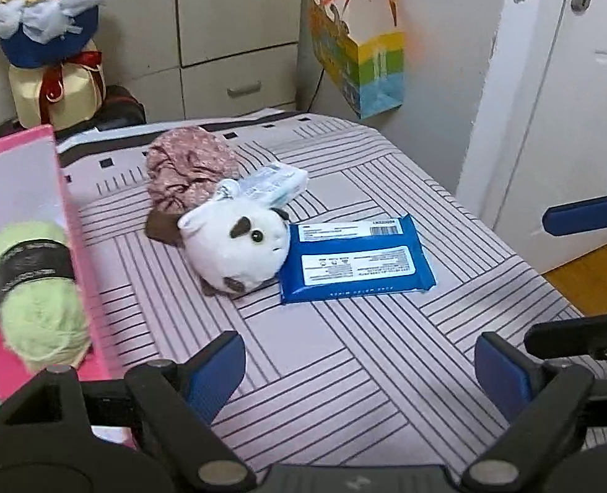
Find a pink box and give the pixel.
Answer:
[61, 198]

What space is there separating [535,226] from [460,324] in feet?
2.781

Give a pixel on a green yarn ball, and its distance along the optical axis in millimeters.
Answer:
(38, 295), 266 millimeters

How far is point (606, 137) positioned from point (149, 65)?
1140 millimetres

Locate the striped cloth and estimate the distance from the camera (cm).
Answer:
(350,345), 34.7 cm

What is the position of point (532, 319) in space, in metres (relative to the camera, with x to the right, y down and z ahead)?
(0.198, 0.065, 0.366)

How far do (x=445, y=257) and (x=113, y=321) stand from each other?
0.300m

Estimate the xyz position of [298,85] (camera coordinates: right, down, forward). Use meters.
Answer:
(-0.023, -0.493, 1.368)

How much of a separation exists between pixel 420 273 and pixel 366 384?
0.365 ft

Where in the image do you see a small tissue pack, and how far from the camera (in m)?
[270, 184], 0.442 m

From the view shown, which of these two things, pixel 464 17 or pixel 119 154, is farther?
pixel 464 17

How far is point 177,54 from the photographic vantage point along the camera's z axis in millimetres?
1051

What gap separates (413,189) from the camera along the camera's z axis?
499 millimetres

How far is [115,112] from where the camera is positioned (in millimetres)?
873

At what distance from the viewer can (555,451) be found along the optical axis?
63mm

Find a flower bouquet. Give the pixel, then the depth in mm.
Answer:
(41, 4), 581 mm

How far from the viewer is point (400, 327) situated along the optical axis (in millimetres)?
360

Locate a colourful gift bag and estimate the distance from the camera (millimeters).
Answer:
(357, 60), 795 millimeters

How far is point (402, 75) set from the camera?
2.848 ft

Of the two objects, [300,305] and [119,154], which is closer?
[300,305]

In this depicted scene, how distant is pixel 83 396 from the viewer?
3.32 inches

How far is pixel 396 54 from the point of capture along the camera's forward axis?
0.816m

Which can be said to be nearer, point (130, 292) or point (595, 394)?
point (595, 394)
